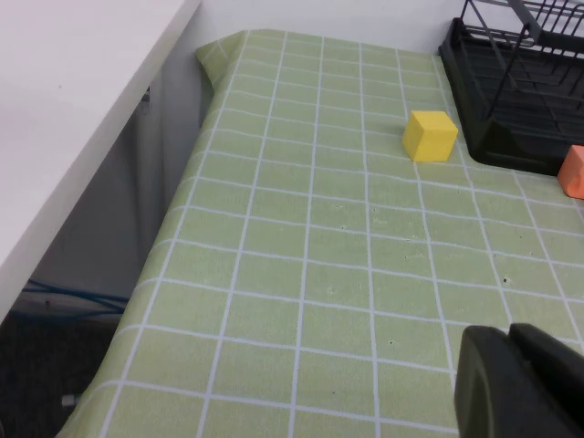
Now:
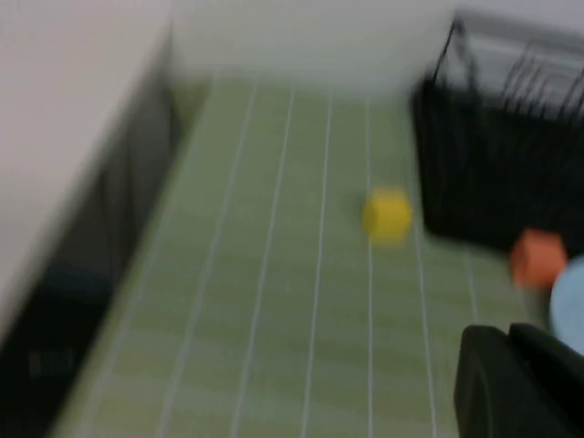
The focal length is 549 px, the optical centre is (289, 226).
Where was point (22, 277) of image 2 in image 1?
[70, 191]
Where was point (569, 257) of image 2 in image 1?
out of view
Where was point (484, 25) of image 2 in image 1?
out of view
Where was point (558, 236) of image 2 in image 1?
out of view
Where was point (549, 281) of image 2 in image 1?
out of view
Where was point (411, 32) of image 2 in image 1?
out of view
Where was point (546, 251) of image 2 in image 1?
out of view
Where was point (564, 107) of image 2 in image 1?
out of view
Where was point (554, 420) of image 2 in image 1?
on the gripper
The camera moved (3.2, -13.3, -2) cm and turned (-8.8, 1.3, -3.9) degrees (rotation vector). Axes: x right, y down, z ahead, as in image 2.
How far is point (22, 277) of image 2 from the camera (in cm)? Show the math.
Match in image 1: (70, 191)
Lens distortion: small
Without the rotation = (70, 191) rotated by (8.8, -1.3, 3.9) degrees = (56, 88)
Disparity in y = 88 − 277 = -189 px
Pixels from centre = 88 − 226 = -138 px
Depth = (focal length × move down − pixels from centre × move ahead) / disparity = (549 × (-13.3) − (-138) × (-2)) / (-189) = (-7301.7 − 276) / (-189) = -7577.7 / (-189) = 40.1 cm
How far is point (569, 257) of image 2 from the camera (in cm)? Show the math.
Match in image 1: out of view, so can't triangulate
Estimated depth ≈ 54.5 cm
